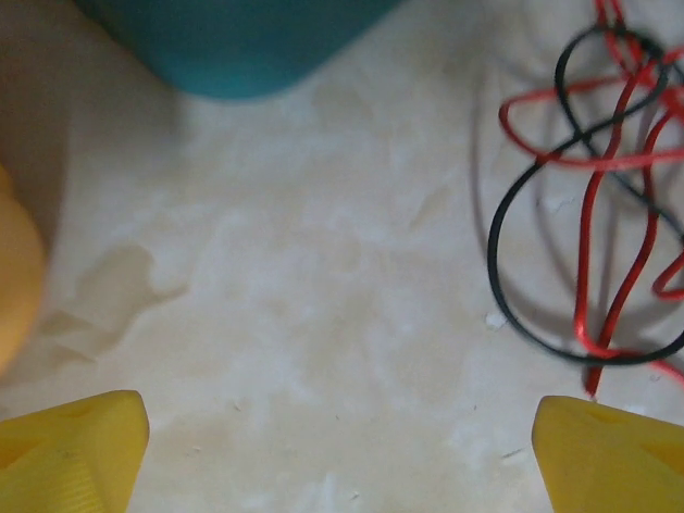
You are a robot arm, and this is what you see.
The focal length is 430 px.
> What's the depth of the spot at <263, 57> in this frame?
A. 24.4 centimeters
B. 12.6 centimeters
B
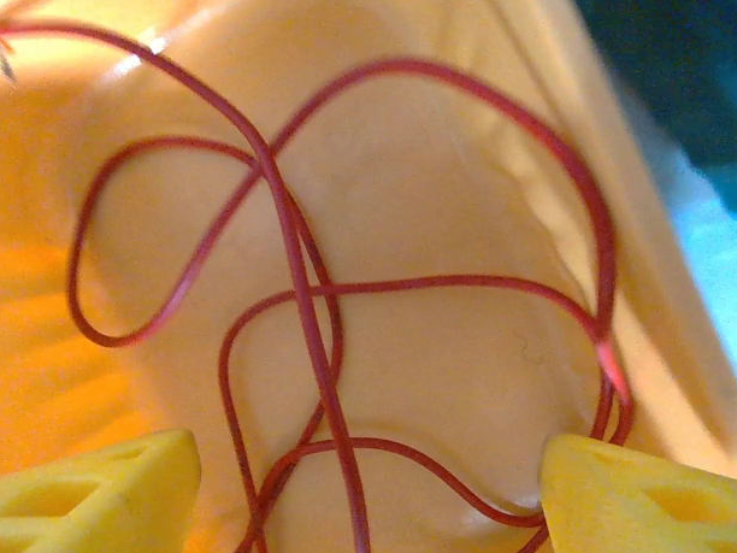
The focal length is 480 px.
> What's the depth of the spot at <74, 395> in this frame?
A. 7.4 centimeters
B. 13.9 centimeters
B
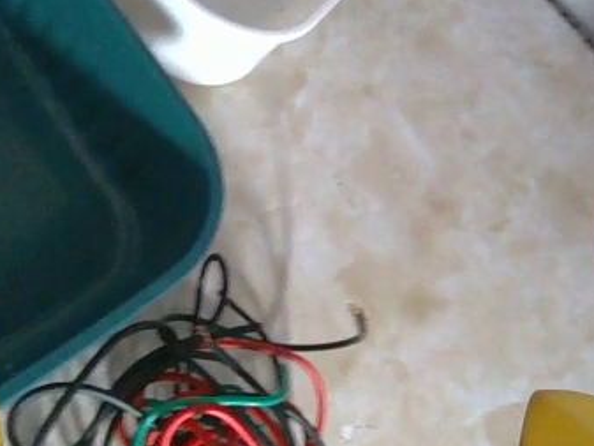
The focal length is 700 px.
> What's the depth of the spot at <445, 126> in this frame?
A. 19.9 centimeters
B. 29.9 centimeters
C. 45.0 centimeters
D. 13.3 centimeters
C
